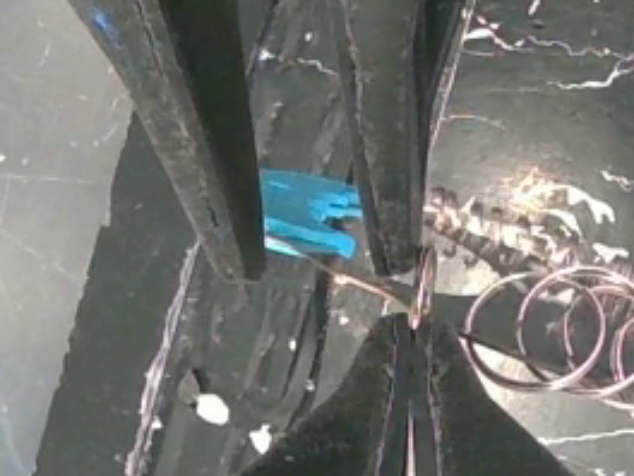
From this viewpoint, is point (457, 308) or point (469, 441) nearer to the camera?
point (469, 441)

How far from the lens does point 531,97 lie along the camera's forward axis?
39.2 cm

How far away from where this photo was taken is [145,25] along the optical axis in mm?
127

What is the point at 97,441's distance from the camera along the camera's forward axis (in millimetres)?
477

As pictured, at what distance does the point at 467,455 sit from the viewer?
8.9 cm

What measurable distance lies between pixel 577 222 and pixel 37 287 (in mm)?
276

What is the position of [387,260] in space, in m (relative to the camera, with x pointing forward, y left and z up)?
(0.146, -0.011, -0.004)

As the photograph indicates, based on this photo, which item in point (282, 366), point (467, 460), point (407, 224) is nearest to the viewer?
point (467, 460)

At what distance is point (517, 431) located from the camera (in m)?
0.095

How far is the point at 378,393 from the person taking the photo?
0.357 feet

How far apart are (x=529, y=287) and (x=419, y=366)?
0.894ft

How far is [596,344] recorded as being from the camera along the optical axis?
14.43 inches

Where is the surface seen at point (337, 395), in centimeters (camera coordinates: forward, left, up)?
(10.9, -0.3, -1.8)

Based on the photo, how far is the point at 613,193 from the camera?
37.6cm

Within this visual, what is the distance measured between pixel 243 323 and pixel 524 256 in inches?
5.50

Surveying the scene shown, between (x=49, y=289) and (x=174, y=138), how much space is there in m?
0.378

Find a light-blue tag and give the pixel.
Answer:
(306, 215)

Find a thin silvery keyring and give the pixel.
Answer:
(419, 284)
